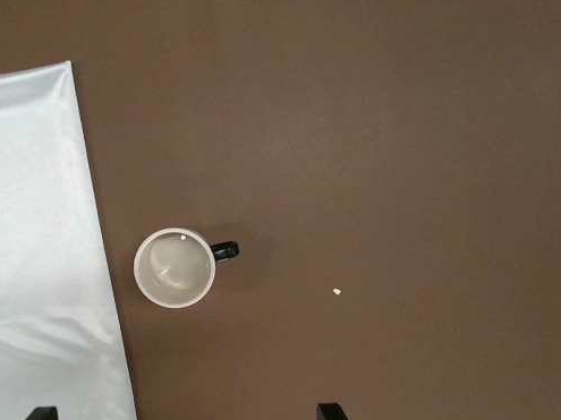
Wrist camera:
Is the arm lined up on the cup, give or take 30 mm?
Answer:
No.
teleop check: sideways distance from claw to the small black handle? Report lengths in mm. Digits only. Positive means left.
Answer:
-21
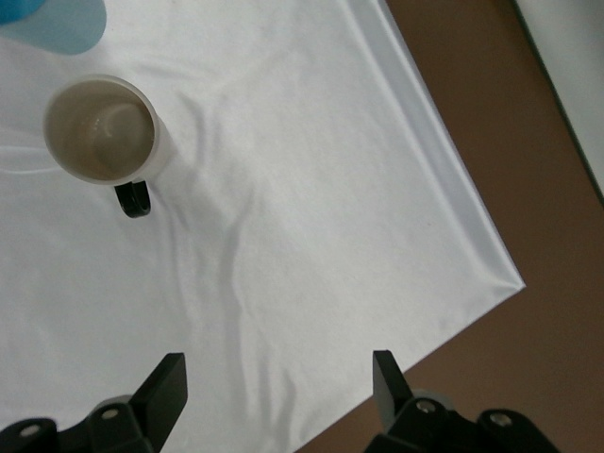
teleop check: sideways distance from claw to the small black handle? Report lengths in mm. Digits only. Count left as positive.
Answer:
160
